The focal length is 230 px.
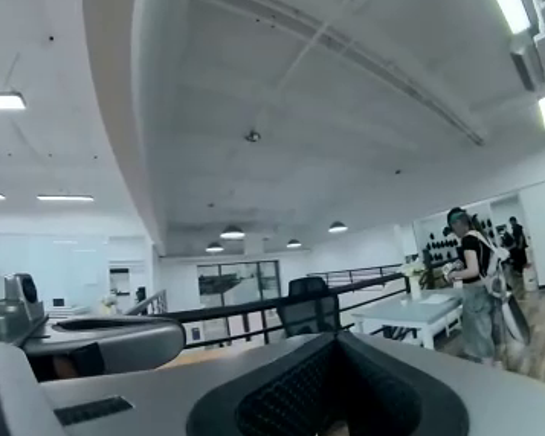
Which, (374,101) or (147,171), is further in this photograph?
(374,101)

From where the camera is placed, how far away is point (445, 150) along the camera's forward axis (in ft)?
14.067

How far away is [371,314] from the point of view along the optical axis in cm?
182.9

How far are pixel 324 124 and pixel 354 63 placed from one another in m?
1.514

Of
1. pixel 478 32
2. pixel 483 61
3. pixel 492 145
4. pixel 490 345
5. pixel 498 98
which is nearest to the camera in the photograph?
pixel 490 345

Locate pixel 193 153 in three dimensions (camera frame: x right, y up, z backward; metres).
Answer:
(-1.567, 1.236, -4.545)

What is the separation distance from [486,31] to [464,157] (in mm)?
3521

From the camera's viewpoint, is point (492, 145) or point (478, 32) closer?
point (478, 32)

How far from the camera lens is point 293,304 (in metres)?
1.765

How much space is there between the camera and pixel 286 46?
2.281 metres

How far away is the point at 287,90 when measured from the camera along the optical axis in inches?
117.54

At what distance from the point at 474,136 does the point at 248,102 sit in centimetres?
434.9

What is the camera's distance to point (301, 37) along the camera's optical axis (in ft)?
6.368

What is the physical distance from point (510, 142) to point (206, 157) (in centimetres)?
640.9

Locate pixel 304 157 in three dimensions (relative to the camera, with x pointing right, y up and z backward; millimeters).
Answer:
(655, 1306, -4915)

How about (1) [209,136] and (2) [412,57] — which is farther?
(1) [209,136]

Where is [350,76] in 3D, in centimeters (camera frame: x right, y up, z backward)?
(92.2, 187.3, -264.1)

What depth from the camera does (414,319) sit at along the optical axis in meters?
1.384

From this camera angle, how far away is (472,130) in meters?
3.134

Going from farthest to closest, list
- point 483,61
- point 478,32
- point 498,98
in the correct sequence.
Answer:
1. point 498,98
2. point 483,61
3. point 478,32

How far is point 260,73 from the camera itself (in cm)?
270.7

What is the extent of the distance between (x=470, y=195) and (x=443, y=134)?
66.42 inches

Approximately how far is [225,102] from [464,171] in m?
5.209
